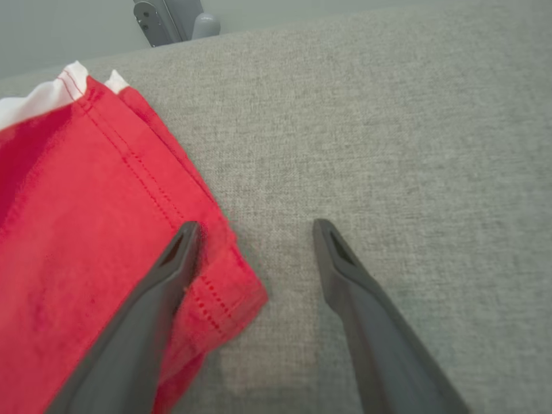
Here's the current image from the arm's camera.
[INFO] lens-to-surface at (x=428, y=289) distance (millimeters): 109
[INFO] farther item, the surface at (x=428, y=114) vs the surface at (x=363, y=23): surface at (x=363, y=23)
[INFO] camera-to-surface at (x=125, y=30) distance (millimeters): 434
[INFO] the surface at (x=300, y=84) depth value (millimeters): 157
